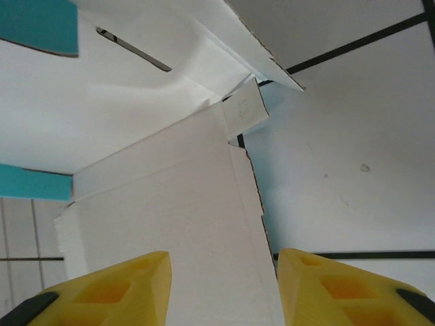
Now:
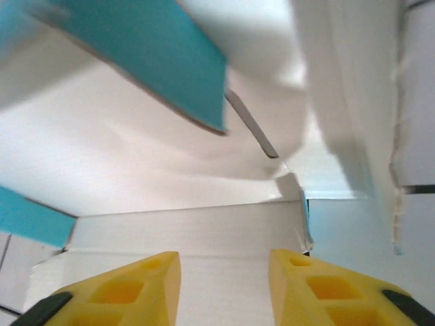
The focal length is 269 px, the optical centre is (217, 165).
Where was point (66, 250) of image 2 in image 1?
[73, 201]
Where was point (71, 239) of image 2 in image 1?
[73, 192]
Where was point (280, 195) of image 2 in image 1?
[200, 102]
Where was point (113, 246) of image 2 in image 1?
[104, 185]
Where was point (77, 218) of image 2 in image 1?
[72, 175]
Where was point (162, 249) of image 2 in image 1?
[137, 174]
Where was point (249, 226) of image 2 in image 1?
[190, 135]
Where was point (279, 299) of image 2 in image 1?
on the gripper
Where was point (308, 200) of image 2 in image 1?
[225, 100]
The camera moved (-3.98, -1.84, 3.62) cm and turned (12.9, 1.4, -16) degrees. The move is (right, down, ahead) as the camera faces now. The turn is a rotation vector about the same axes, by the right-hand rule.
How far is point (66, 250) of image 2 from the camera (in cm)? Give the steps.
Same point in image 1: (73, 201)
Lens distortion: small
With the camera's turn undone = (73, 201) rotated by (-12.9, -1.4, 16) degrees = (45, 220)
Parallax in y = 220 - 250 = -30 px
Pixels from centre = 220 - 165 = 55 px
Depth = (focal length * move down - pixels from centre * move ahead) / parallax = (269 * (-1.84) - 55 * 3.62) / (-30) = (-494.96 - 199.1) / (-30) = -694.06 / (-30) = 23.1 cm
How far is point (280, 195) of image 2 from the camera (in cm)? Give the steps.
Same point in image 1: (200, 102)
Lens distortion: small
With the camera's turn undone = (200, 102) rotated by (-12.9, -1.4, 16) degrees = (203, 160)
Parallax in x = 203 - 280 = -77 px
Pixels from centre = 203 - 217 = -14 px
Depth = (focal length * move right - pixels from centre * move ahead) / parallax = (269 * (-3.98) - (-14) * 3.62) / (-77) = (-1070.62 - (-50.68)) / (-77) = -1019.94 / (-77) = 13.2 cm
